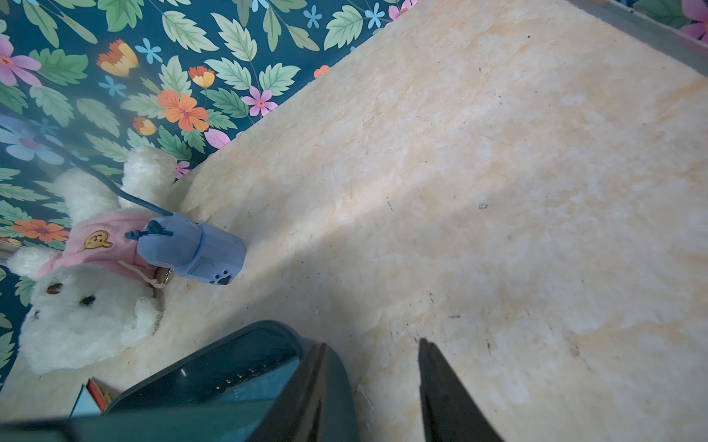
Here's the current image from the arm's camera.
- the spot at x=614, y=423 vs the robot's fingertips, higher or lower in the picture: lower
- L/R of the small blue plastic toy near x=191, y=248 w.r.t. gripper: left
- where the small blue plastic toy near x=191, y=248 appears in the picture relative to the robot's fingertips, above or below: above
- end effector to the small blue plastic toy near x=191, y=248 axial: 16.1 cm
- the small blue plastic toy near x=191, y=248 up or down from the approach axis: down
